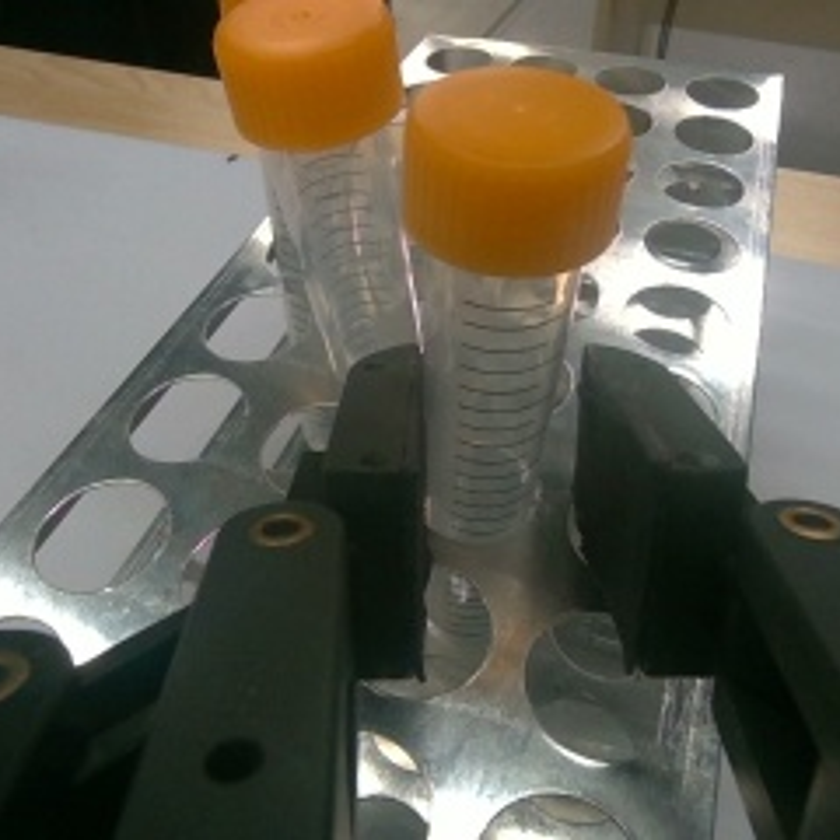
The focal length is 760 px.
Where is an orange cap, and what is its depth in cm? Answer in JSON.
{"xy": [306, 50], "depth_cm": 8.2}
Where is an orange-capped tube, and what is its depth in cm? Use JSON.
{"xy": [516, 141], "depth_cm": 6.0}
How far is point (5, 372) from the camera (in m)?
0.235
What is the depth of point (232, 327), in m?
0.139
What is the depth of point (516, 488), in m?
0.090
